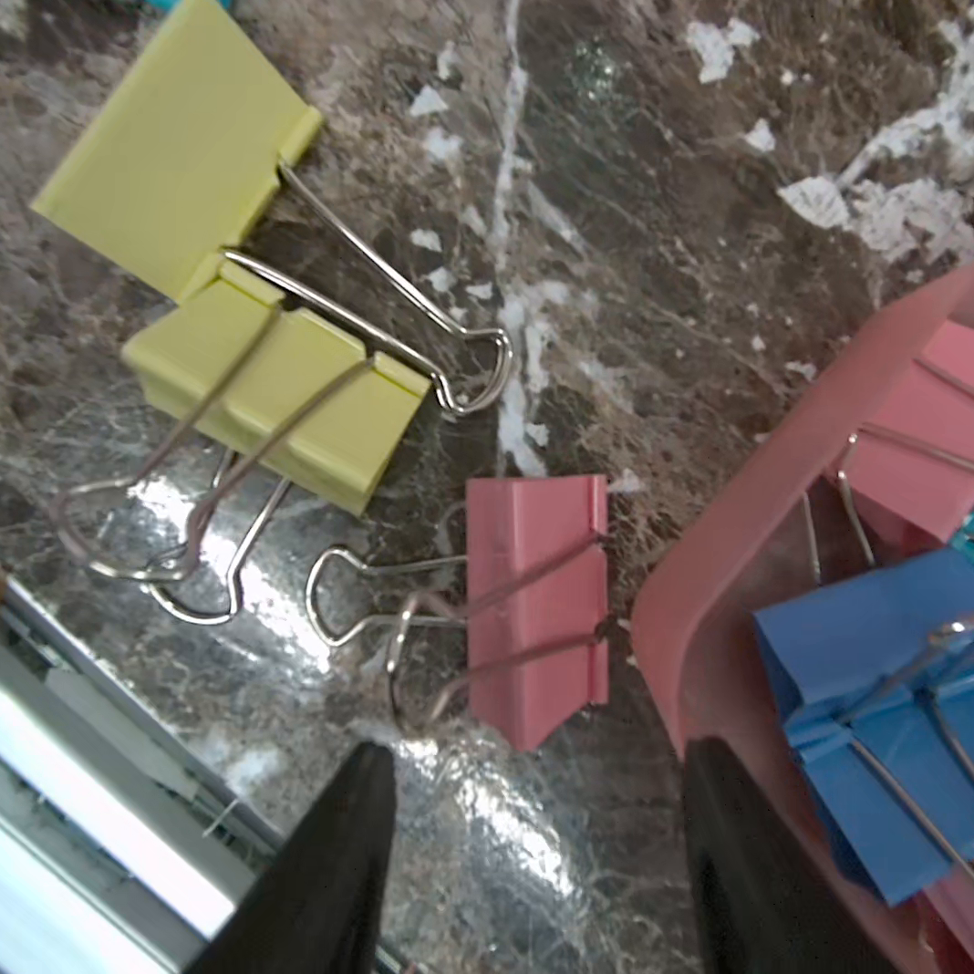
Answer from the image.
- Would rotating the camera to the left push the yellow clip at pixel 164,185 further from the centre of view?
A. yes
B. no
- B
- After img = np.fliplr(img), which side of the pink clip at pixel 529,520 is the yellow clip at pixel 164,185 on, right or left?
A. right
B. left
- A
